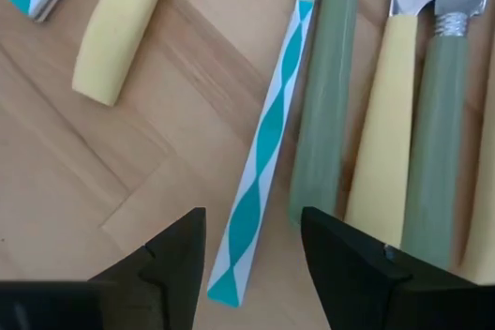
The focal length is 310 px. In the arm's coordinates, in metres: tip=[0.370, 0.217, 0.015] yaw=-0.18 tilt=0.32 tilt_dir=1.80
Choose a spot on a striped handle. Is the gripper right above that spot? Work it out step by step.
Striped handle: pixel (229, 277)
Where the gripper would land: (253, 215)
Offset right in the image: about -0.009 m
Offset up in the image: about -0.024 m
Image right, in the arm's axes = (cos(yaw), sin(yaw)) = (cos(-0.18), sin(-0.18)) = (0.984, -0.179)
Image up, in the arm's axes = (-sin(yaw), cos(yaw)) = (0.179, 0.984)
Move = offset right * image right + offset up * image up = -0.009 * (0.984, -0.179) + (-0.024) * (0.179, 0.984) = (-0.013, -0.022) m
Goal = tip + move = (0.370, 0.217) + (-0.013, -0.022) = (0.357, 0.195) m
Length of the move = sqrt((-0.013)^2 + (-0.022)^2) = 0.026 m
Lined up (within 0.02 m)? 0.026 >= 0.02, so no
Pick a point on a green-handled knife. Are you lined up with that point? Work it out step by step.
Green-handled knife: pixel (427, 238)
Where the gripper would land: (253, 215)
Offset right in the image: about 0.064 m
Offset up in the image: about -0.008 m
Image right, in the arm's axes = (cos(yaw), sin(yaw)) = (cos(-0.18), sin(-0.18)) = (0.984, -0.179)
Image up, in the arm's axes = (-sin(yaw), cos(yaw)) = (0.179, 0.984)
Move = offset right * image right + offset up * image up = 0.064 * (0.984, -0.179) + (-0.008) * (0.179, 0.984) = (0.062, -0.019) m
Goal = tip + move = (0.370, 0.217) + (0.062, -0.019) = (0.432, 0.198) m
Length of the move = sqrt(0.062^2 + (-0.019)^2) = 0.065 m
Lined up (within 0.02 m)? 0.065 >= 0.02, so no
